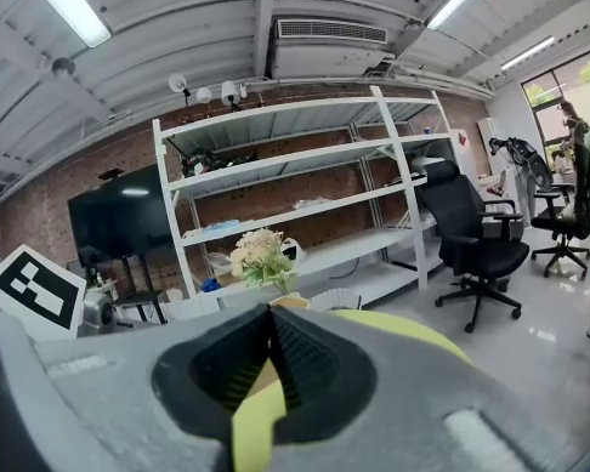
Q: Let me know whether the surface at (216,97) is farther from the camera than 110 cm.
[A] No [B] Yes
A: B
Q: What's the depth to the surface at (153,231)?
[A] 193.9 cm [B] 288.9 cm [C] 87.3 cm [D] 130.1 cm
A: D
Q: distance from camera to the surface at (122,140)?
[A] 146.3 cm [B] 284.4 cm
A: A
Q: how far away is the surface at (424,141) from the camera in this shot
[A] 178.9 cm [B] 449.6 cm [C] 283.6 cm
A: A
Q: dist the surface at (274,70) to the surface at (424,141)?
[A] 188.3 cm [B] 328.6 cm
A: A
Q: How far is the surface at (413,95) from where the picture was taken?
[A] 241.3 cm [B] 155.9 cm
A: A
